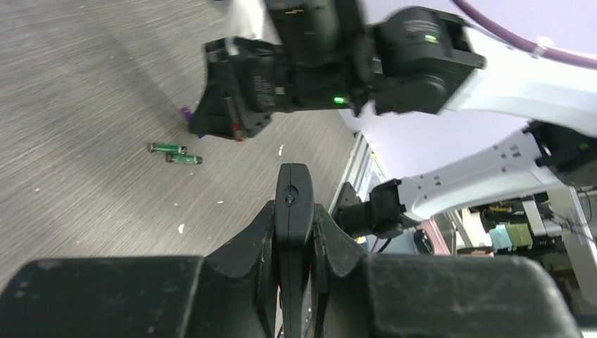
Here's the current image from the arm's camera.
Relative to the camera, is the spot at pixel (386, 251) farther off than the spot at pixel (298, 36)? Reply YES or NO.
YES
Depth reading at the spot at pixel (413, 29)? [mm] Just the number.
242
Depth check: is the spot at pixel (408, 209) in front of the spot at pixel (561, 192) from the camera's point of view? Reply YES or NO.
YES
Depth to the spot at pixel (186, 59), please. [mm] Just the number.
415
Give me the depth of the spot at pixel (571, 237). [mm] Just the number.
846
